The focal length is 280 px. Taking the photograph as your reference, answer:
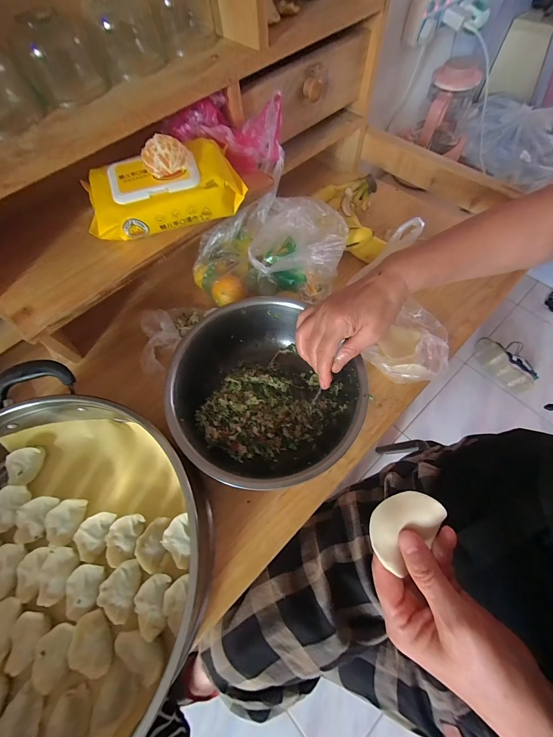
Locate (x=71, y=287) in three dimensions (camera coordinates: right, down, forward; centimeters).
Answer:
(-22.4, -8.9, 30.8)

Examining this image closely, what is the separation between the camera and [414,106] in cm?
77.9

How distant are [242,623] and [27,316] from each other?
42.0 centimetres

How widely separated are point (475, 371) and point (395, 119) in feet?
2.932

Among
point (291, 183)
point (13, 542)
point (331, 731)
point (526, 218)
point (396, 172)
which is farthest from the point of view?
point (331, 731)

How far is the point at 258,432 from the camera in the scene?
1.125ft

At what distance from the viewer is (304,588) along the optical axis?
345mm

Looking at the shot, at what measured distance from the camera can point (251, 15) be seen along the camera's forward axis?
30.7 cm

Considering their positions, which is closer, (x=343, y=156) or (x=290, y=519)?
(x=290, y=519)

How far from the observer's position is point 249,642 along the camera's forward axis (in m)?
0.322

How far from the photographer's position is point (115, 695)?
271mm

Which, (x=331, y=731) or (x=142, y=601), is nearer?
(x=142, y=601)

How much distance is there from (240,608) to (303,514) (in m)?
0.142

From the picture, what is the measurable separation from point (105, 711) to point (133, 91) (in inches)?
24.38

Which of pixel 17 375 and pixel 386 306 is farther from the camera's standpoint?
pixel 17 375

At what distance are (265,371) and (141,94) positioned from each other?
1.113ft

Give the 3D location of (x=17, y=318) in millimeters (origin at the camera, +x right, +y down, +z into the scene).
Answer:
(-271, -53, 295)

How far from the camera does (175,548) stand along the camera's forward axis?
1.000ft

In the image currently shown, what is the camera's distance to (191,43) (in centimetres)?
33.3

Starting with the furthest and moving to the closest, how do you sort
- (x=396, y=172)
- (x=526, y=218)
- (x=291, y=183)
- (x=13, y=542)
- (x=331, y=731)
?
(x=331, y=731) → (x=291, y=183) → (x=396, y=172) → (x=13, y=542) → (x=526, y=218)

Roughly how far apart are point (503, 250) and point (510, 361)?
37.80 inches

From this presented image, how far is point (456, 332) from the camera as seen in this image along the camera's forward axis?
41.5cm

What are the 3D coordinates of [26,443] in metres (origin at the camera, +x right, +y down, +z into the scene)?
(-0.314, 0.094, 0.354)
